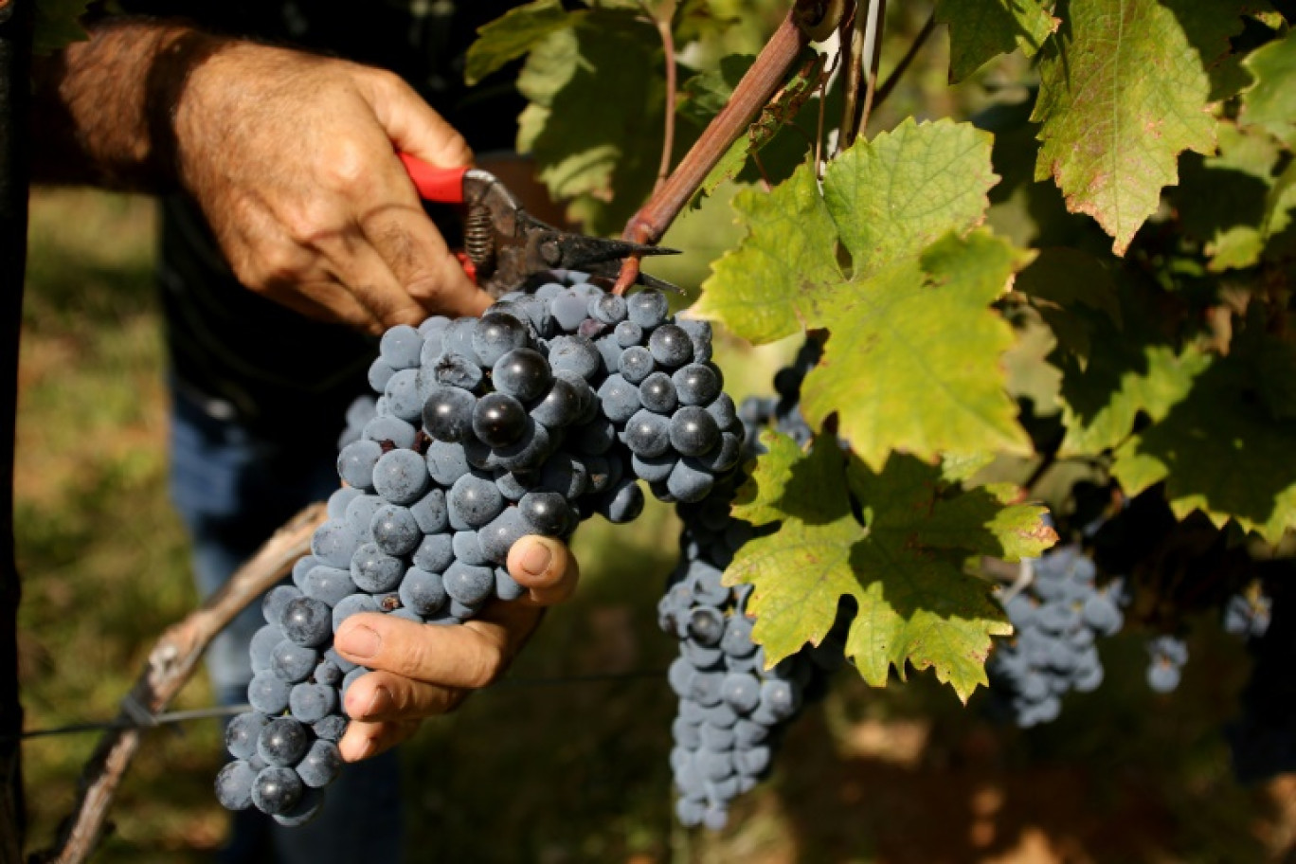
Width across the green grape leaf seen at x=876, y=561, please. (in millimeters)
97
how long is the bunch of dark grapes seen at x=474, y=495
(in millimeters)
219
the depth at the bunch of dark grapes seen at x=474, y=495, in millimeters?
514
